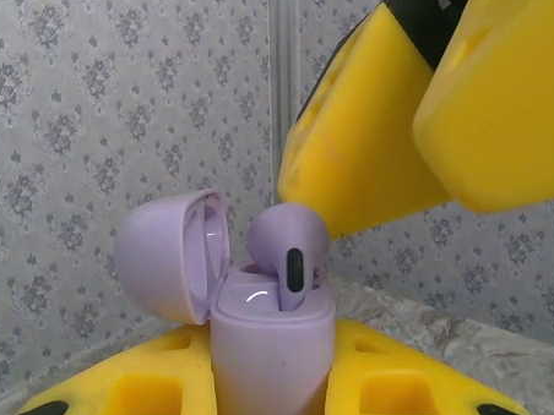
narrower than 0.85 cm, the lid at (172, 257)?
No
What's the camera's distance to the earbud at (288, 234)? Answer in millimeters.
79 mm
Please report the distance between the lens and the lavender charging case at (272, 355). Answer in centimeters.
6.9 cm
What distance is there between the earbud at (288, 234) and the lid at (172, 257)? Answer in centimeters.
1.9 cm
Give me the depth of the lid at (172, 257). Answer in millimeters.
75 mm
